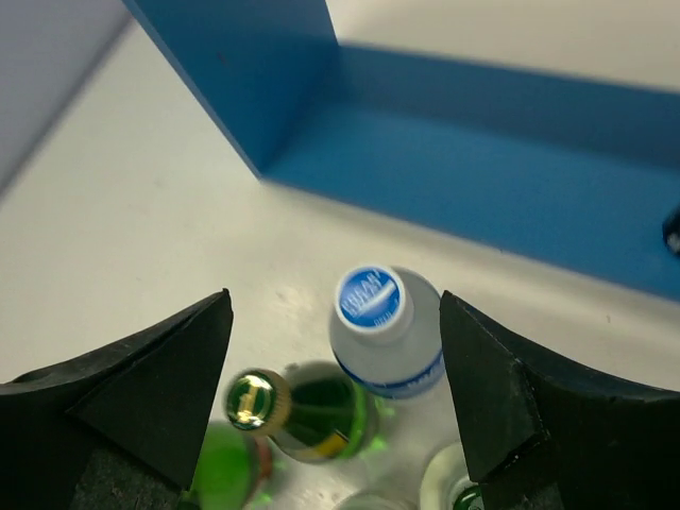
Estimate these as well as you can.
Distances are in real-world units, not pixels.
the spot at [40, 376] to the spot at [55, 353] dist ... 449 mm
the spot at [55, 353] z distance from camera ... 438 mm
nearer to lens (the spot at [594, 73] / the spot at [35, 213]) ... the spot at [594, 73]
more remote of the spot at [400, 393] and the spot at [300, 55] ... the spot at [300, 55]
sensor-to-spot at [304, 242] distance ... 419 mm
